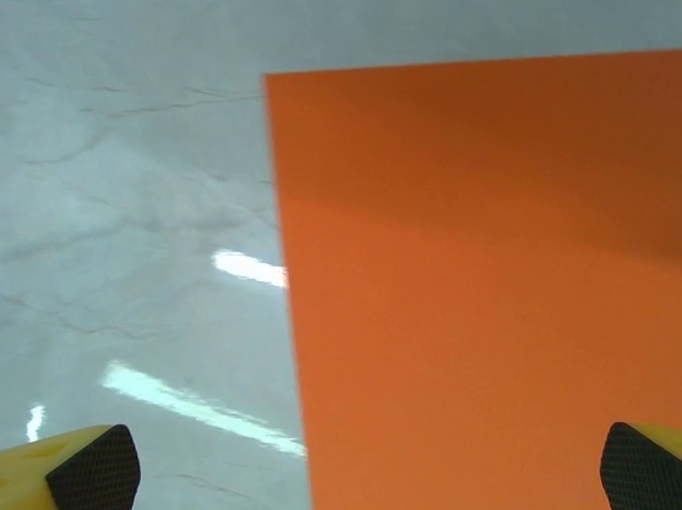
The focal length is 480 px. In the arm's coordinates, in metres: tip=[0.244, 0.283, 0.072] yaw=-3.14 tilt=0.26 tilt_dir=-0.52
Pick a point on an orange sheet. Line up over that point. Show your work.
Orange sheet: at (520, 236)
Going straight down, the gripper lands at: (413, 316)
Offset right in the image: about 0.030 m
Offset up in the image: about 0.028 m
Image right, in the arm's axes = (cos(yaw), sin(yaw)) = (cos(-3.14), sin(-3.14)) = (-1.000, -0.002)
Image up, in the arm's axes = (-sin(yaw), cos(yaw)) = (0.002, -1.000)
Move = offset right * image right + offset up * image up = 0.030 * (-1.000, -0.002) + 0.028 * (0.002, -1.000) = (-0.030, -0.028) m
New position = tip + move = (0.244, 0.283) + (-0.030, -0.028) = (0.214, 0.255) m
Distance to move = sqrt((-0.030)^2 + (-0.028)^2) = 0.041 m
Lined up already (within 0.02 m)? 0.041 >= 0.02, so no
